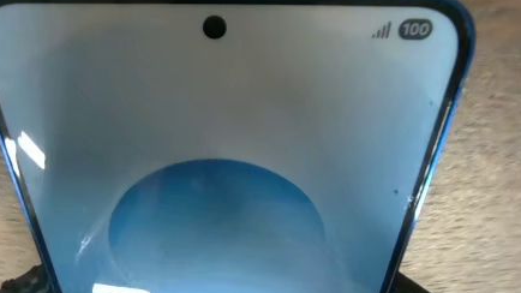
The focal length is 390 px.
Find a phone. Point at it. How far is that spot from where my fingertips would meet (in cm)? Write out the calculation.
Where the fingertips would meet: pixel (223, 289), depth ≈ 9.5 cm
Phone: pixel (222, 115), depth ≈ 6.4 cm
Ahead = object depth − fingertip depth = 6.4 − 9.5 = -3.1 cm
Right of the fingertips ≈ 0.0 cm
Down from the fingertips ≈ -3.9 cm
Distance = √(ahead² + right² + down²) = √((-3.1)² + 0.0² + (-3.9)²) = 5.0 cm
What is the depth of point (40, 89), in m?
0.062
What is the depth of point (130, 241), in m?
0.079
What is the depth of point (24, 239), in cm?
11.7
